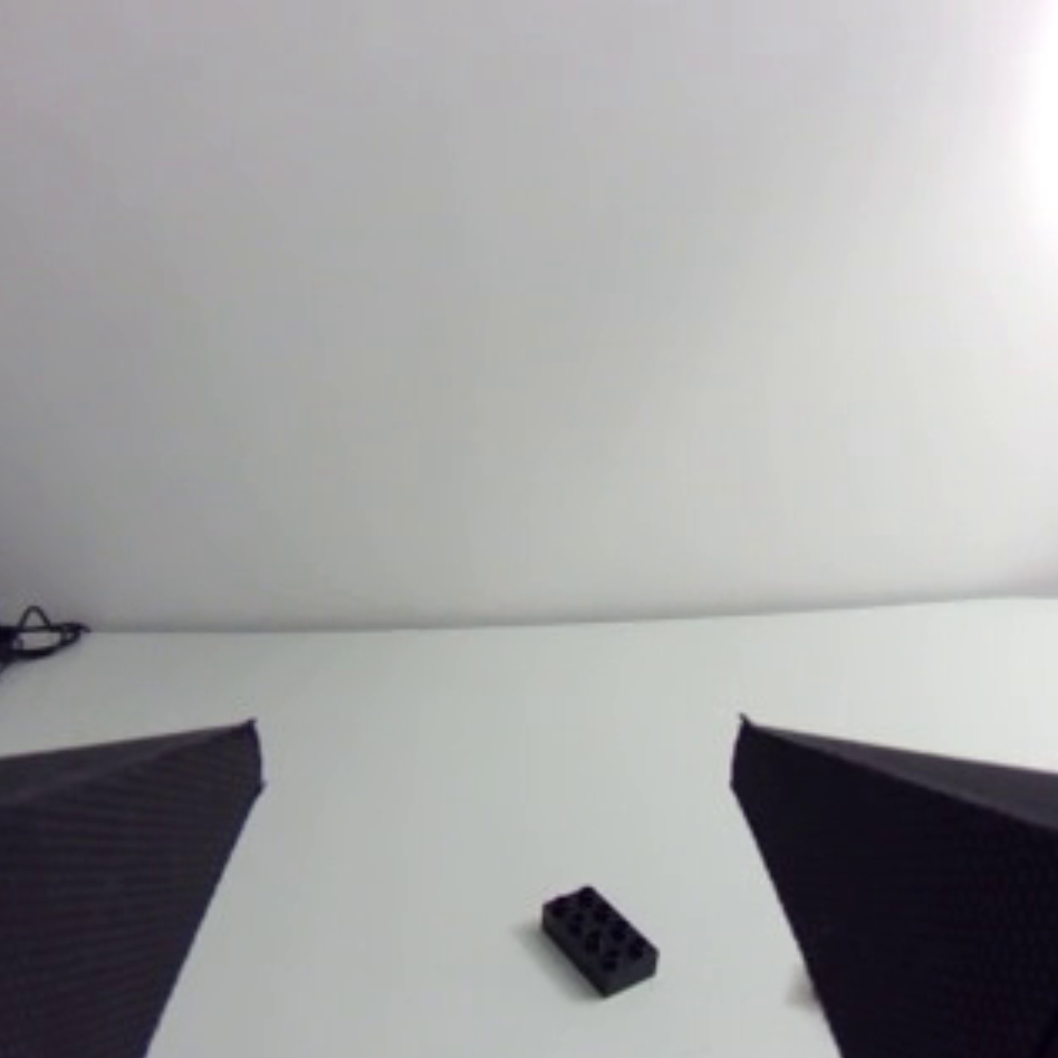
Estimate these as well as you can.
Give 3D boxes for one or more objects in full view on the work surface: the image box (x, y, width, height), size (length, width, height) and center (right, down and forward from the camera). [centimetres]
1. black toy brick: [542, 887, 114, 111], [6.1, 3.1, 2.4], [3.6, 21.2, 34.6] cm

